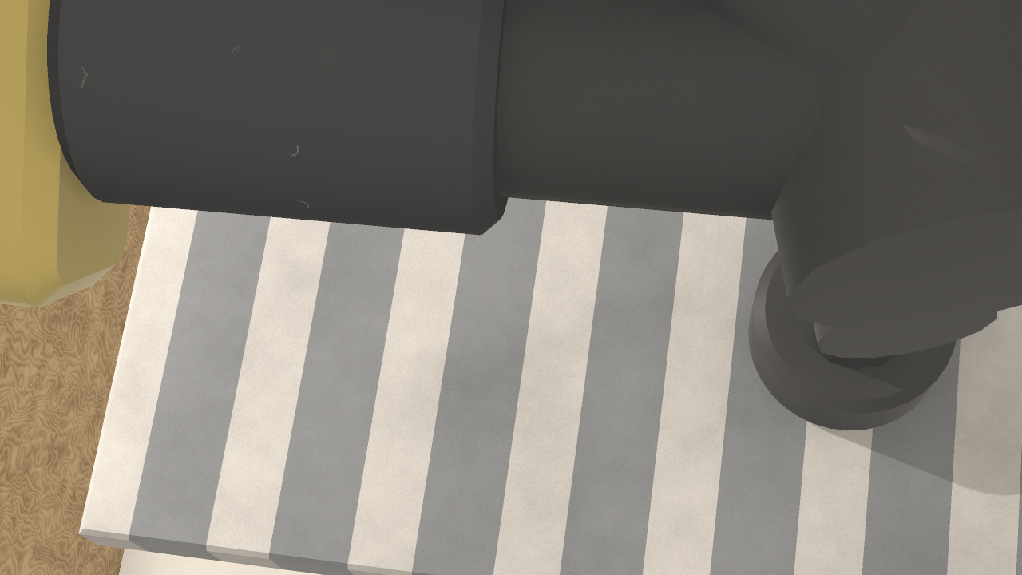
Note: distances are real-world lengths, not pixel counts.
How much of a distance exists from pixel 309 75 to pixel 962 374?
42.6 centimetres

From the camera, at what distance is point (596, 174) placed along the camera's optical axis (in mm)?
267

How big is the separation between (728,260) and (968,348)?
0.321 ft

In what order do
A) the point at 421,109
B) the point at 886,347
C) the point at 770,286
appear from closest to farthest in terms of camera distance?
the point at 421,109 → the point at 886,347 → the point at 770,286

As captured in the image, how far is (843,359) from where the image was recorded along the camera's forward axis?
1.920 ft

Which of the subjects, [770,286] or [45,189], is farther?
[770,286]

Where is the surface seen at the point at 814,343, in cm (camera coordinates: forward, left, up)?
(58.9, -11.0, -2.0)

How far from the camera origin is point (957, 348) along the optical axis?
627mm

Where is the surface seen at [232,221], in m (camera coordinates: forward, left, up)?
(0.665, 0.114, 0.027)

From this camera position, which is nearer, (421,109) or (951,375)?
(421,109)

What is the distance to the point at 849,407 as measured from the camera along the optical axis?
58.9cm

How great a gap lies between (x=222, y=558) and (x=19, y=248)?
15.30 inches

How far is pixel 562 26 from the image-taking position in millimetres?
259

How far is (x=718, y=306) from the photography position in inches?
25.15

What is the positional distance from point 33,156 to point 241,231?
39.6cm

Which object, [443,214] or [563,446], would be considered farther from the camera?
[563,446]

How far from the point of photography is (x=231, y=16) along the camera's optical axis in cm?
25.5

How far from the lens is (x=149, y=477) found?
0.63 metres

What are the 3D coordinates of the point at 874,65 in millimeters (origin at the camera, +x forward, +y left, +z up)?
(251, -56, 34)

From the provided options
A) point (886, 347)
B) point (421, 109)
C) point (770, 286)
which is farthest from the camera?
point (770, 286)

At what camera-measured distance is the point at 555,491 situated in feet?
2.04

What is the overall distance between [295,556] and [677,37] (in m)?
0.40
